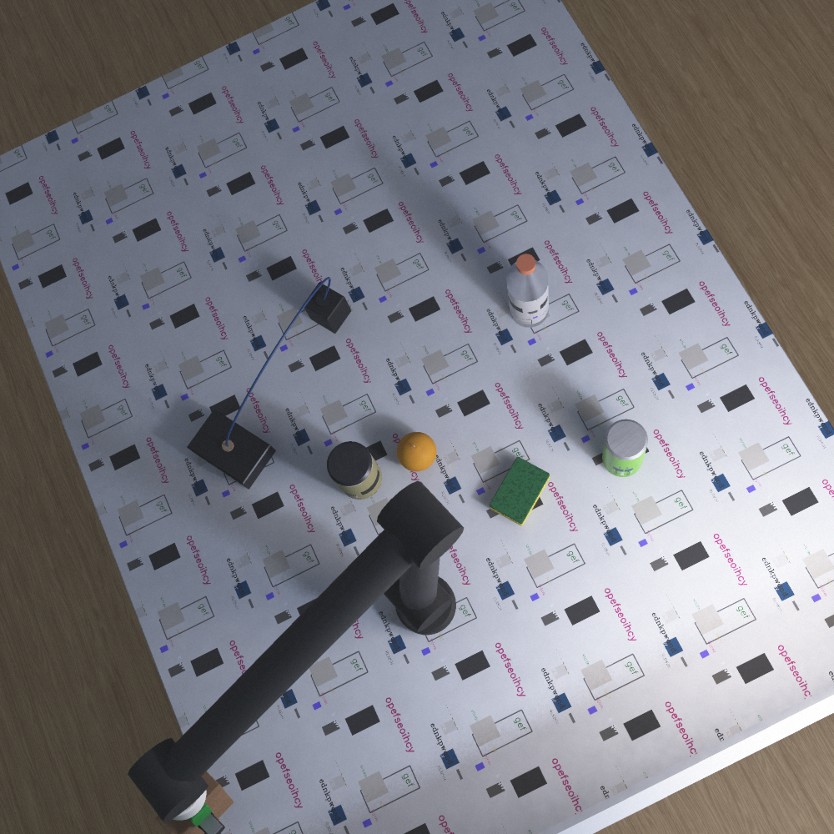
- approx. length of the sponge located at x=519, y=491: 0.1 meters.
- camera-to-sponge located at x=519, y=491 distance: 1.8 meters.
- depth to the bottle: 1.8 meters.
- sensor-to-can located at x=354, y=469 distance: 1.8 meters.
